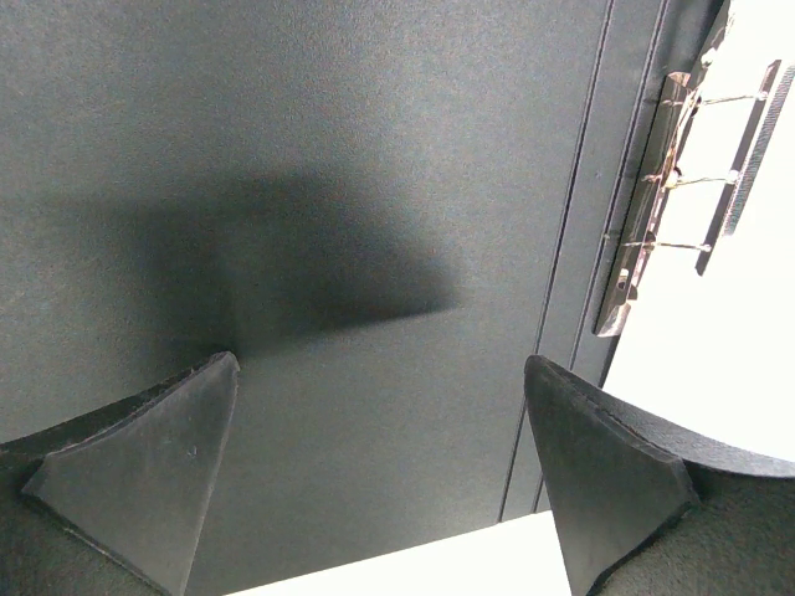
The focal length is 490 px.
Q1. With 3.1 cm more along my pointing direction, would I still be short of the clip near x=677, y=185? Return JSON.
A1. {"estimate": true}

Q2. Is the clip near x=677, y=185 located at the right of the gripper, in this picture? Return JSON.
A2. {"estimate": true}

